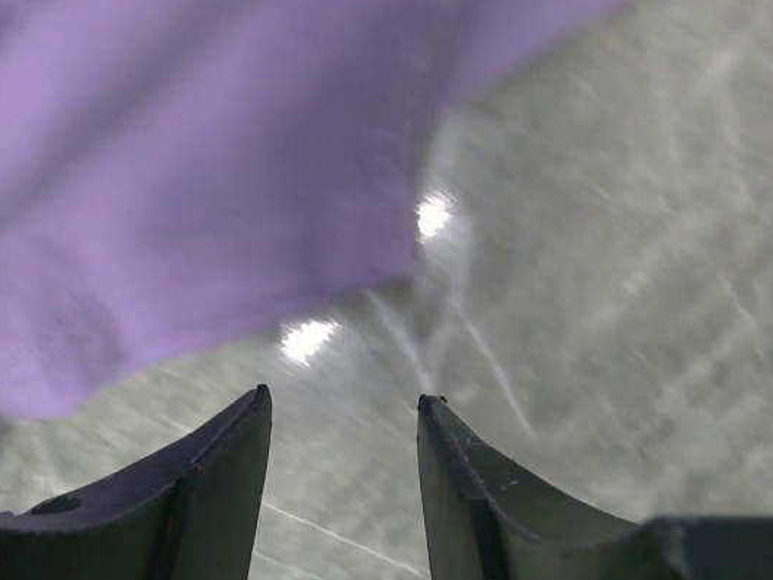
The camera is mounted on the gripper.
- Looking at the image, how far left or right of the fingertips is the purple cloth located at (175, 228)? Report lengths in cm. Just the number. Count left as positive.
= 4.3
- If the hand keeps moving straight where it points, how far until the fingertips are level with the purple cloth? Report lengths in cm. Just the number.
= 3.1
